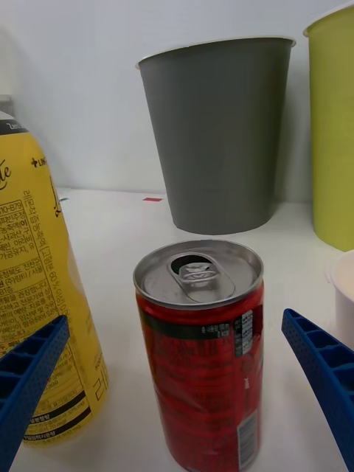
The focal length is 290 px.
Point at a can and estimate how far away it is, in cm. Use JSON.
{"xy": [202, 321], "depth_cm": 9.6}
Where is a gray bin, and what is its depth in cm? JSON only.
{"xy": [217, 127], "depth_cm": 33.7}
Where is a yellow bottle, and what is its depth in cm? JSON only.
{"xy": [38, 273], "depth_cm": 12.1}
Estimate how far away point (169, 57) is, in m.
0.314
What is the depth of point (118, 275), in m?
0.332
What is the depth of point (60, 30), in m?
0.636
